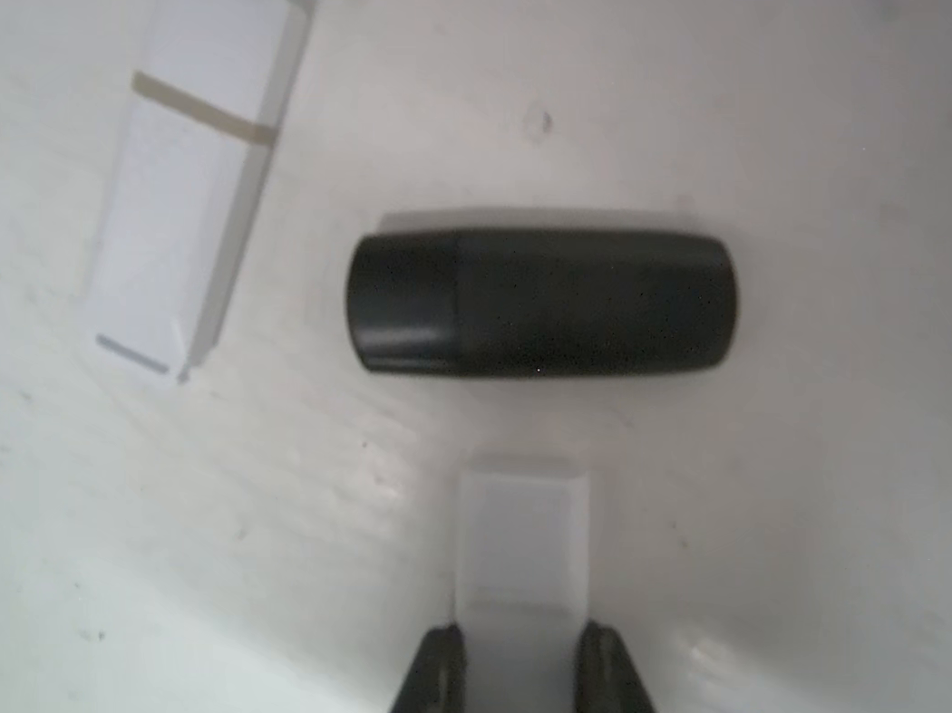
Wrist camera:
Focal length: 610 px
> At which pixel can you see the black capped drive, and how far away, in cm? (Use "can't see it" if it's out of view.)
(538, 289), 8.0 centimeters
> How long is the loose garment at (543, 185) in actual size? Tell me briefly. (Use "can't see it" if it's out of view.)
can't see it
